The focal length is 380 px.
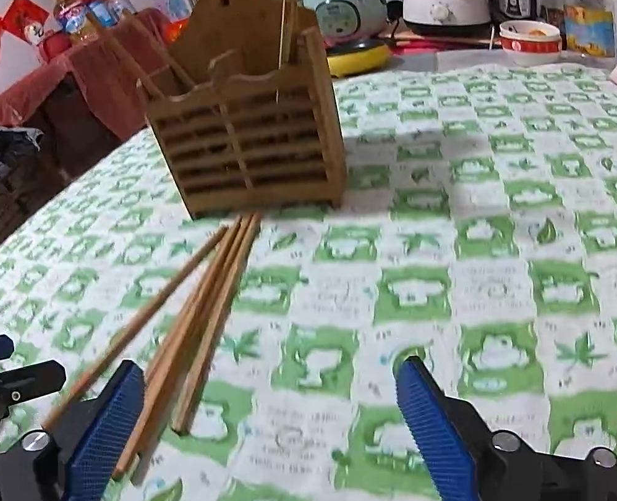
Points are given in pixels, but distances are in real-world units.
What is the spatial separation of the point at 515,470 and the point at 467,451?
12mm

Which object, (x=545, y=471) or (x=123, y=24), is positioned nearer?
(x=545, y=471)

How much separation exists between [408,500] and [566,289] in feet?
0.477

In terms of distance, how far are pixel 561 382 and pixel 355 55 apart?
64.1 centimetres

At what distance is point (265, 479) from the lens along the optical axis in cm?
14.3

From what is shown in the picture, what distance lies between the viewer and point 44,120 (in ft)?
5.594

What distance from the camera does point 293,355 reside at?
7.75 inches

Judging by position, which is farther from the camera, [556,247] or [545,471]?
[556,247]

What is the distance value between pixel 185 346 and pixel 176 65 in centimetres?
24.7

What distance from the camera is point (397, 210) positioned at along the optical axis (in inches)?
10.96

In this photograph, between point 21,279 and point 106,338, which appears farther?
point 21,279

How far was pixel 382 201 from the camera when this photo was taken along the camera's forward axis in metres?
0.294

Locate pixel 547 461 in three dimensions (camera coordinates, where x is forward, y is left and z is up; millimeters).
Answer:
(66, -58, -48)

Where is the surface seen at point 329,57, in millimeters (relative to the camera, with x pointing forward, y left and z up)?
(645, -45, 359)

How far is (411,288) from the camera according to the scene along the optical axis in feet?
0.705

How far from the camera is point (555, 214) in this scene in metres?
0.230

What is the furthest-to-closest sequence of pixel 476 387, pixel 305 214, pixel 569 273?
pixel 305 214 > pixel 569 273 > pixel 476 387

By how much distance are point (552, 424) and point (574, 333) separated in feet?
0.180

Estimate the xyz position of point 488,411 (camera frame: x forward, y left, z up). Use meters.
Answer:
(0.145, -0.082, -0.070)

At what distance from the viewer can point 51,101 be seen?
161.5 cm

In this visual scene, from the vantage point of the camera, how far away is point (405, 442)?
5.71 inches

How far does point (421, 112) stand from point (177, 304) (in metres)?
0.346

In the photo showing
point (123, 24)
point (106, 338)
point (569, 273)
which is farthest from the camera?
point (123, 24)
